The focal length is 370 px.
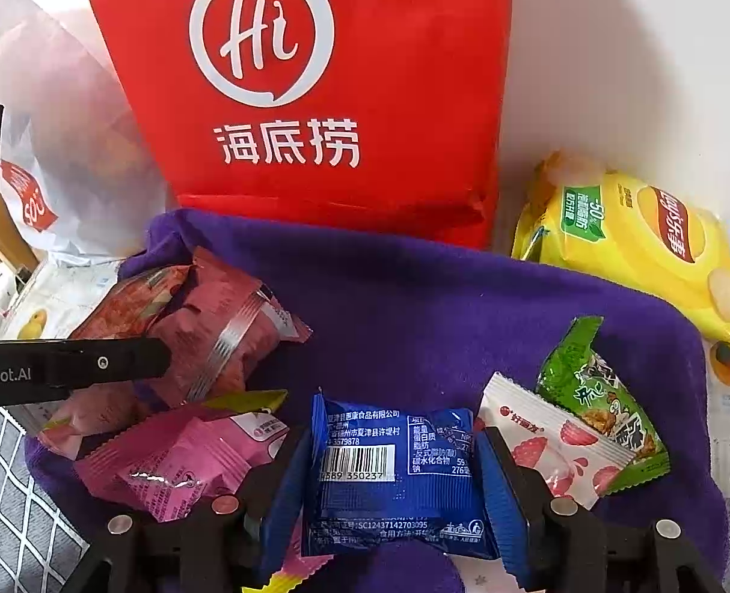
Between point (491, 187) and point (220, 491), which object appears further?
point (491, 187)

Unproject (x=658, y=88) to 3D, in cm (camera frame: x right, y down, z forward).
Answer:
(19.1, -15.1, 16.2)

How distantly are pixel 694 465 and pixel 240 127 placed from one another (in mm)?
285

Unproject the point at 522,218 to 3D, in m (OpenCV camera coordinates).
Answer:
(0.094, -0.050, 0.209)

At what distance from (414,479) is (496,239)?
0.176 m

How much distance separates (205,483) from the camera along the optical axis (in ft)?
0.335

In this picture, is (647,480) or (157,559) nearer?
(157,559)

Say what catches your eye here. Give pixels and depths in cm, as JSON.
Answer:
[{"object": "red bag", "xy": [327, 82], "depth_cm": 15.2}, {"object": "white strawberry packet", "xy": [555, 448], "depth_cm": 11.5}, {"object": "green packet", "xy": [598, 388], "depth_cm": 11.5}, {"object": "yellow chip bag", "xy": [640, 244], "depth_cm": 17.3}, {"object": "blue packet", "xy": [393, 472], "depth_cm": 9.7}, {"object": "purple towel", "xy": [417, 316], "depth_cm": 20.0}]

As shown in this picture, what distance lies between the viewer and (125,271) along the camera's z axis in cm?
21.8

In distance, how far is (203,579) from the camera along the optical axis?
48 millimetres

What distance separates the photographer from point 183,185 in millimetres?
241

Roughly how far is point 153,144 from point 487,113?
0.216 metres

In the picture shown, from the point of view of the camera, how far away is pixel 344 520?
0.293 ft

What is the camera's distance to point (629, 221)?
0.591 feet

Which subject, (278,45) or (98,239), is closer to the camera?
(278,45)

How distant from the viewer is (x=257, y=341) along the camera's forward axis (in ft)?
0.546

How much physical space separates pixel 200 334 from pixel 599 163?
277mm

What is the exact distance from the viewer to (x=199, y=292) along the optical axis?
16.8 cm
